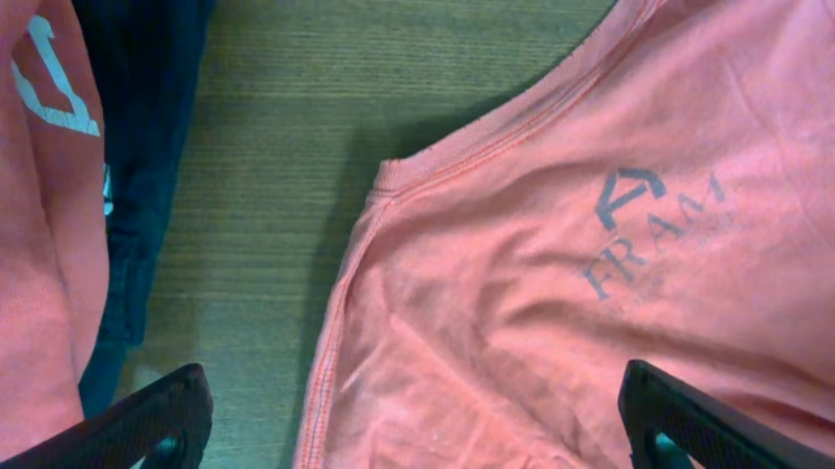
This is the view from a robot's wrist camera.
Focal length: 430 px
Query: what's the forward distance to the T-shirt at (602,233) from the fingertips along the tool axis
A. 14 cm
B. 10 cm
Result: A. 14 cm
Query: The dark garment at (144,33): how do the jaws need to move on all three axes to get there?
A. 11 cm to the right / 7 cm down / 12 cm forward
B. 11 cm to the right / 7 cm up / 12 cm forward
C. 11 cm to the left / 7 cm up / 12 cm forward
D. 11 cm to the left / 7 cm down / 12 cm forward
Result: C. 11 cm to the left / 7 cm up / 12 cm forward
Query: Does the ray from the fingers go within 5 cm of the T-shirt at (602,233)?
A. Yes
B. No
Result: B. No
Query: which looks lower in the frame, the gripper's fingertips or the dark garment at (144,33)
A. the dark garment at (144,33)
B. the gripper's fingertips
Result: B. the gripper's fingertips
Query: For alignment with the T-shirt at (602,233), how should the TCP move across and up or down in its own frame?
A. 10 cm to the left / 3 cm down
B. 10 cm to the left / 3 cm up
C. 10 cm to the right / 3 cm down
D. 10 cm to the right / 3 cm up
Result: C. 10 cm to the right / 3 cm down
